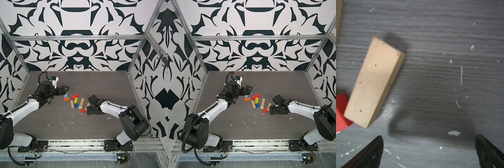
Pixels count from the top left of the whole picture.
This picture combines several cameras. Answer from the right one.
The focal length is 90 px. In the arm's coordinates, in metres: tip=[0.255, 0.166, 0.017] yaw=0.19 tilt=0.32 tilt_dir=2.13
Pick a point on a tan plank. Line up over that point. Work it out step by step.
Tan plank: at (375, 81)
Where the gripper would land: (430, 134)
Offset right in the picture ~ -0.045 m
Offset up in the picture ~ 0.054 m
Picture right, in the arm's axes = (cos(yaw), sin(yaw)) = (cos(0.19), sin(0.19)) = (0.982, 0.189)
Picture up, in the arm's axes = (-sin(yaw), cos(yaw)) = (-0.189, 0.982)
Move = offset right * picture right + offset up * picture up = -0.045 * (0.982, 0.189) + 0.054 * (-0.189, 0.982) = (-0.054, 0.045) m
Target = tip + move = (0.255, 0.166) + (-0.054, 0.045) = (0.201, 0.211) m
Distance to move = sqrt((-0.054)**2 + 0.045**2) = 0.070 m
Lined up already (within 0.02 m)? 0.070 >= 0.02, so no
